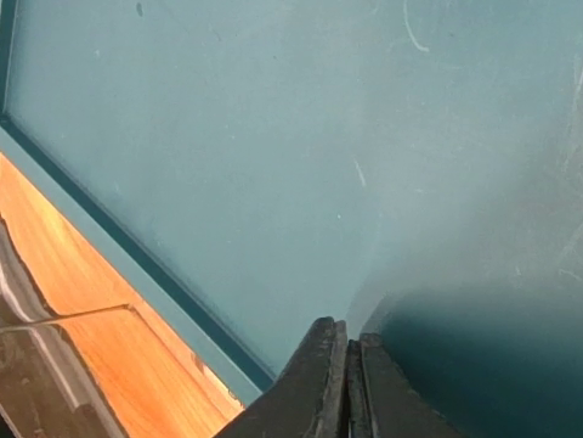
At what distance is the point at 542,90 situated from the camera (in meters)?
0.118

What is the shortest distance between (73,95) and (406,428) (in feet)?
0.552

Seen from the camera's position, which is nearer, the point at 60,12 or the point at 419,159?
the point at 419,159

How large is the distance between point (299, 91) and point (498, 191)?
51 millimetres

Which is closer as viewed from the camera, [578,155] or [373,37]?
[578,155]

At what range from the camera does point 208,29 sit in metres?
0.179

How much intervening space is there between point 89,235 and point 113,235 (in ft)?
0.043

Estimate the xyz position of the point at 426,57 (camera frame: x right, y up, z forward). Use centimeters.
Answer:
(2.4, 2.8, 13.4)

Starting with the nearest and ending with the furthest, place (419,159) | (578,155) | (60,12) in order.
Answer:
(578,155) → (419,159) → (60,12)

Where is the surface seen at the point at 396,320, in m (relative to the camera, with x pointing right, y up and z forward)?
(0.020, -0.019, 0.145)

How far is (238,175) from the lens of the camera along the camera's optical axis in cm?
17.7

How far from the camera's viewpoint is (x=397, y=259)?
0.473 ft

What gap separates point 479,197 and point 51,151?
0.502 ft

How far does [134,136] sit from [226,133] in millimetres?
39

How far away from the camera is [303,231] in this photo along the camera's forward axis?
0.535 feet

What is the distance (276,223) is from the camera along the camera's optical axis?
0.556ft

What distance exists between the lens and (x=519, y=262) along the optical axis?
4.88 inches

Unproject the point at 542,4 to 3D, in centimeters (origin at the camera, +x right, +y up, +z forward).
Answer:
(3.8, 3.3, 11.6)

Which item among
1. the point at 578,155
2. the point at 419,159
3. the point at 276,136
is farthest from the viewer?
the point at 276,136

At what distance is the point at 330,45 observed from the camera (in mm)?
151

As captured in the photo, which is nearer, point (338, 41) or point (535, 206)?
point (535, 206)

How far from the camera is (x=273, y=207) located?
169mm

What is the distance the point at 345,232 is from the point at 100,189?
9.6cm
